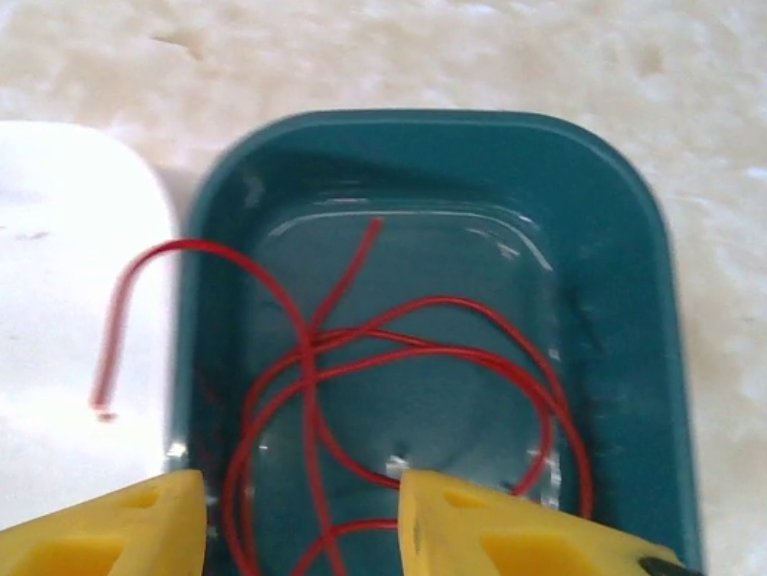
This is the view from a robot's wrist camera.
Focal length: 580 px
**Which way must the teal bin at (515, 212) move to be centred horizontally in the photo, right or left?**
Left

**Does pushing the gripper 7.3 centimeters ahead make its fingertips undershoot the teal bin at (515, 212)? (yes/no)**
Yes

